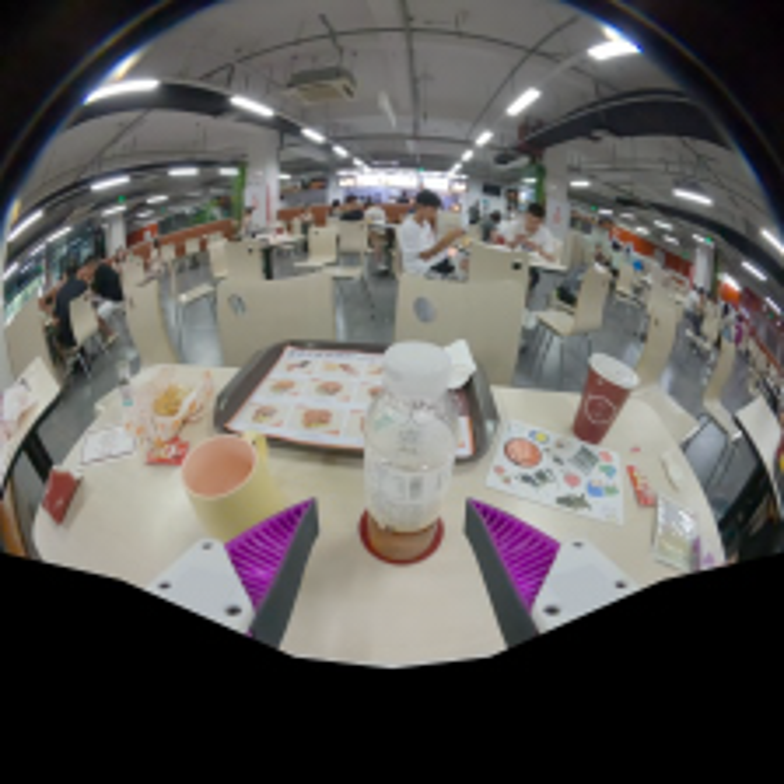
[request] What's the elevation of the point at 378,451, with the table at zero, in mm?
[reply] 149
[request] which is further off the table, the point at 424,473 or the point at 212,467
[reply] point at 424,473
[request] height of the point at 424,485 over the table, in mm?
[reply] 126
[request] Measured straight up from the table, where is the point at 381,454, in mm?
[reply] 148
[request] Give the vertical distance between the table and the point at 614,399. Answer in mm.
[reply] 89
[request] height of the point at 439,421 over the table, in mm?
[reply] 170
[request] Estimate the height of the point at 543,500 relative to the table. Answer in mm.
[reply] 0
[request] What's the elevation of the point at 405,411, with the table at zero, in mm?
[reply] 177
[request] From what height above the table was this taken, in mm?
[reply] 294
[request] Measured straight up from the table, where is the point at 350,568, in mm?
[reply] 0
